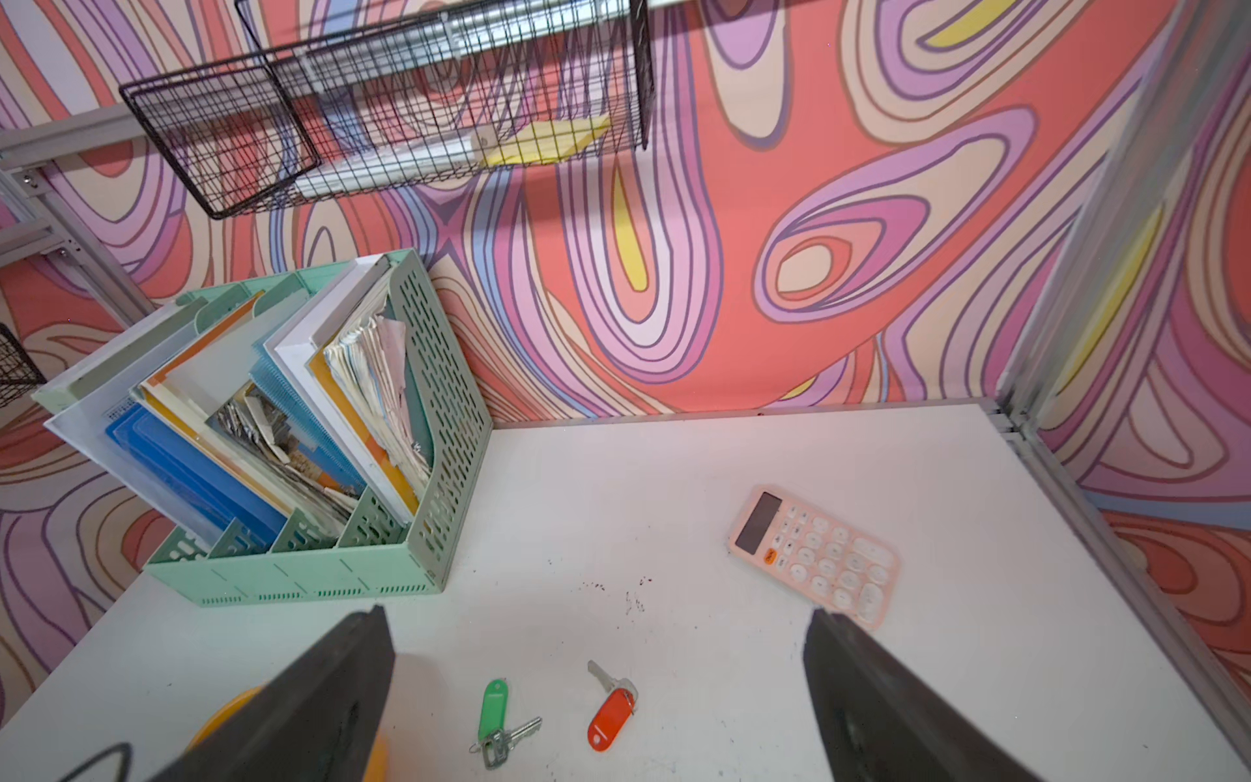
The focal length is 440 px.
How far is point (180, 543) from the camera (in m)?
0.530
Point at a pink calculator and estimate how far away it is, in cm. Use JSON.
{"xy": [814, 552], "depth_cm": 43.6}
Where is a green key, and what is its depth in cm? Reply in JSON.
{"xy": [497, 691], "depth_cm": 40.9}
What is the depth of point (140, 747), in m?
0.437
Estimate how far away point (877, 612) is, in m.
0.390
